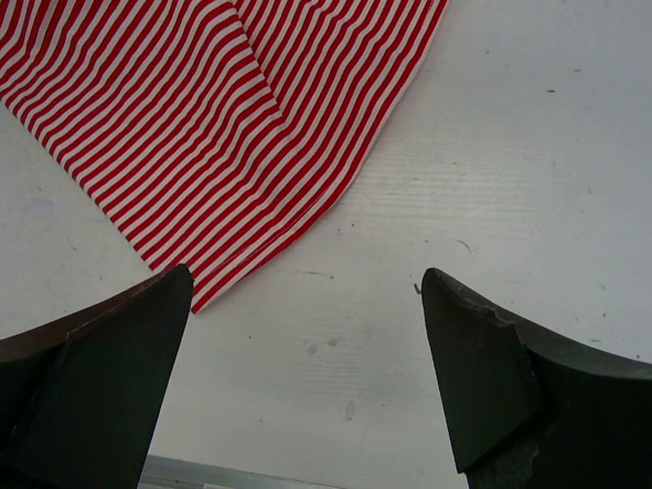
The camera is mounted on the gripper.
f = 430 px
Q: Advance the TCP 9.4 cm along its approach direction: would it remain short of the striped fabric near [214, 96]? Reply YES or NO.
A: YES
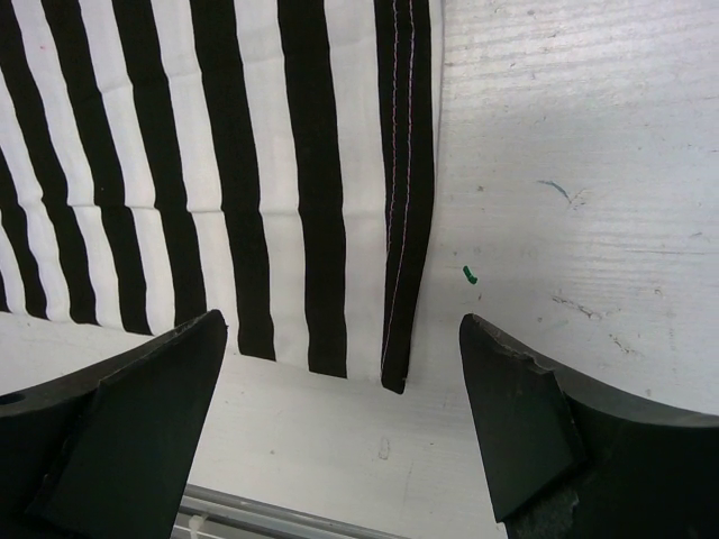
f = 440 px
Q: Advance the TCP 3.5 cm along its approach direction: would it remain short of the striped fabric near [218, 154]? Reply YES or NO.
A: YES
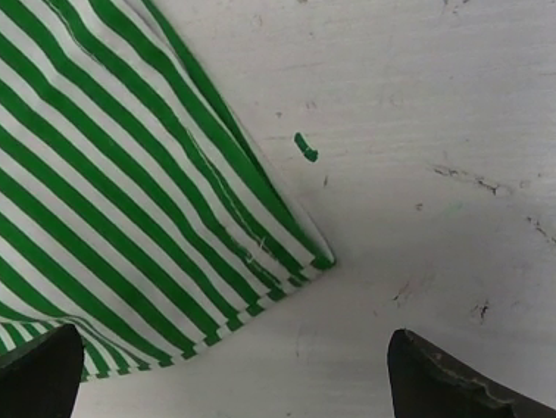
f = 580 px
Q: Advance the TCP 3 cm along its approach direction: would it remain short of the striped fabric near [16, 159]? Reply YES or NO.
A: YES
